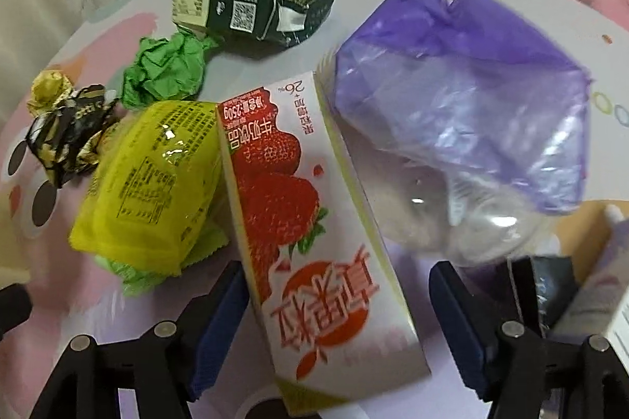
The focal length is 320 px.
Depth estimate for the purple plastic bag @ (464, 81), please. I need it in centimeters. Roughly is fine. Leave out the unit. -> 11
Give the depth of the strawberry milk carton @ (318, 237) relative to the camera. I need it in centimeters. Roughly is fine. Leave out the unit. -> 10
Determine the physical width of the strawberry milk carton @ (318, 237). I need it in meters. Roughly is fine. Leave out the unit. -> 0.05
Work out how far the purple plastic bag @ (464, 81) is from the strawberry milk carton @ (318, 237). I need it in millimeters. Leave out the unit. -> 78
